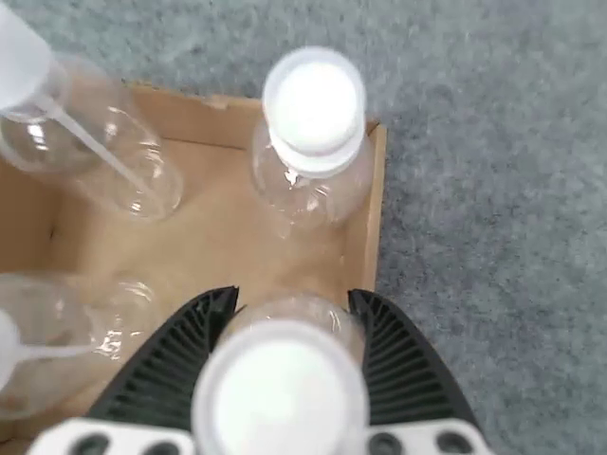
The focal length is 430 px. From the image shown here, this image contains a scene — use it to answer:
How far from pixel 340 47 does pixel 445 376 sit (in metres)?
0.235

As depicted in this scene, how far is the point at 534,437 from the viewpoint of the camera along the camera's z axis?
9.62 inches

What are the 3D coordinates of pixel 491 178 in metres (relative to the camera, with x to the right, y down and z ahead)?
(0.116, -0.032, 0.275)

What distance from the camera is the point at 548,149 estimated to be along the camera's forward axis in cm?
27.8

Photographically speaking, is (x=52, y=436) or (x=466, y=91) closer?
(x=52, y=436)

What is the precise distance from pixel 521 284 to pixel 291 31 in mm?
216

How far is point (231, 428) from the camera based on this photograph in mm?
77

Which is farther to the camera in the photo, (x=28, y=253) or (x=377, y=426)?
(x=28, y=253)

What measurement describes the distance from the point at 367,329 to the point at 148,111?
0.167 meters

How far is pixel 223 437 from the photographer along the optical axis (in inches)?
2.99

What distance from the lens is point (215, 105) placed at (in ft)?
0.682

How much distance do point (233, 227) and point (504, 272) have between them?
6.60 inches

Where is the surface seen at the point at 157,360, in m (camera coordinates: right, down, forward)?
(-0.035, 0.030, 0.097)

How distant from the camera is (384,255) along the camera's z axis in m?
0.260

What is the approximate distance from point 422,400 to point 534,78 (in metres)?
0.269

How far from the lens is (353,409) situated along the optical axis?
0.263 feet

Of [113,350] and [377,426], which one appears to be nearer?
[377,426]

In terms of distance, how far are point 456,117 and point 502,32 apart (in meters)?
0.067

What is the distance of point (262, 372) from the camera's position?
8.0 cm

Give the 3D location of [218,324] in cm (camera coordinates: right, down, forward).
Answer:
(-2.6, 2.7, 11.9)

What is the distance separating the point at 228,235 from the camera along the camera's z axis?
242 mm
